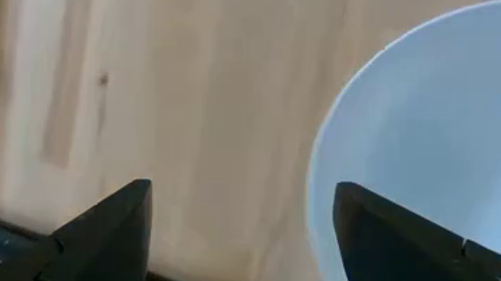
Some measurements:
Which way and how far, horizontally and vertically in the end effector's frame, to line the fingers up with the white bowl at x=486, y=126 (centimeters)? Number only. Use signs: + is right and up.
[12.6, -2.1]
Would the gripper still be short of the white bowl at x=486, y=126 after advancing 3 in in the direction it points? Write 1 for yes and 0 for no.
1
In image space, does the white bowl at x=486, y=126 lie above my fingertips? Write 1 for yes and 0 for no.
1
